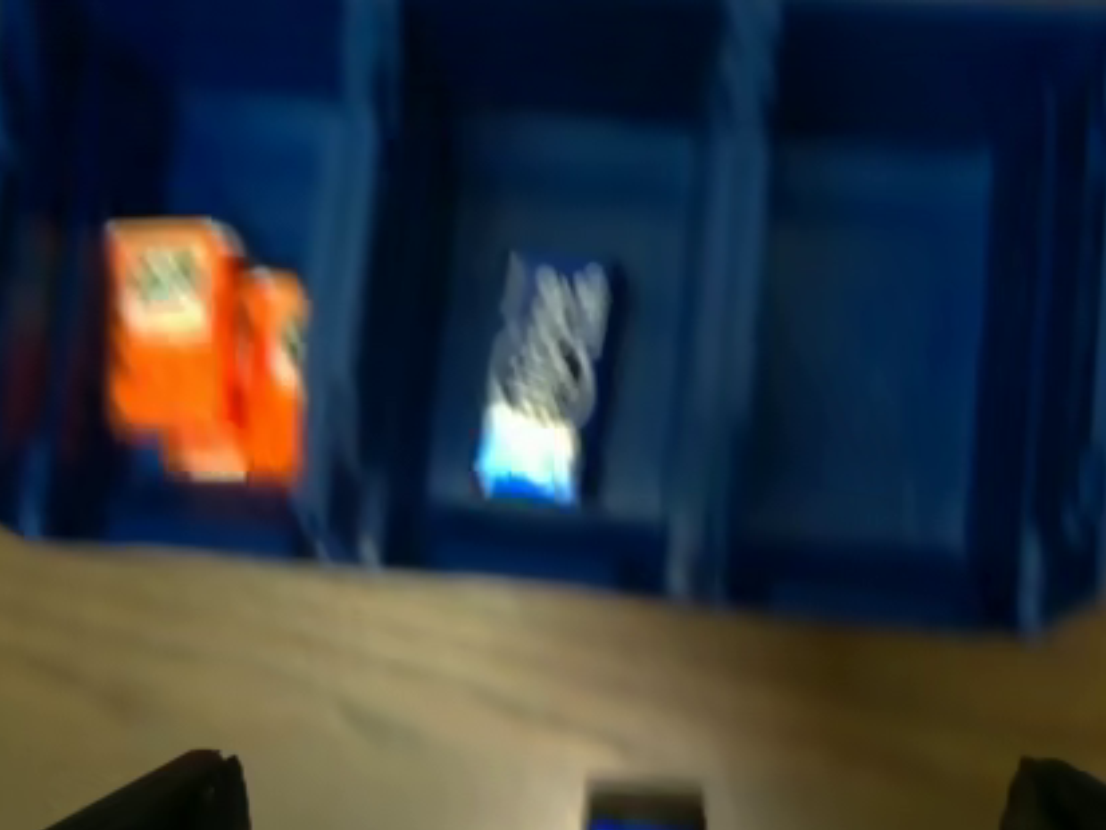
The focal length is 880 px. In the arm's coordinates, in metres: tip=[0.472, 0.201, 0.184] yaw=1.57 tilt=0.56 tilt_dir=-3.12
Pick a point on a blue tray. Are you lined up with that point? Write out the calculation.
Blue tray: pixel (909, 352)
Where the gripper would land: (645, 619)
Offset right in the picture ≈ 0.087 m
Offset up in the picture ≈ 0.093 m
Picture right, in the arm's axes = (cos(yaw), sin(yaw)) = (cos(1.57), sin(1.57)) = (0.001, 1.000)
Picture up, in the arm's axes = (-sin(yaw), cos(yaw)) = (-1.000, 0.001)
Move = offset right × picture right + offset up × picture up = 0.087 × (0.001, 1.000) + 0.093 × (-1.000, 0.001) = (-0.093, 0.087) m
Target = tip + move = (0.472, 0.201) + (-0.093, 0.087) = (0.379, 0.288) m
Distance to move = √((-0.093)² + 0.087²) = 0.127 m
Lined up (within 0.02 m)? 0.127 ≥ 0.02, so no
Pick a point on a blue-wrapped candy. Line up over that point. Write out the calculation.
Blue-wrapped candy: pixel (539, 378)
Where the gripper would land: (645, 619)
Offset right in the picture ≈ -0.036 m
Offset up in the picture ≈ 0.078 m
Picture right, in the arm's axes = (cos(yaw), sin(yaw)) = (cos(1.57), sin(1.57)) = (0.001, 1.000)
Picture up, in the arm's axes = (-sin(yaw), cos(yaw)) = (-1.000, 0.001)
Move = offset right × picture right + offset up × picture up = -0.036 × (0.001, 1.000) + 0.078 × (-1.000, 0.001) = (-0.078, -0.036) m
Target = tip + move = (0.472, 0.201) + (-0.078, -0.036) = (0.394, 0.165) m
Distance to move = √((-0.078)² + (-0.036)²) = 0.086 m
Lined up to begin with (within 0.02 m)? 0.086 ≥ 0.02, so no
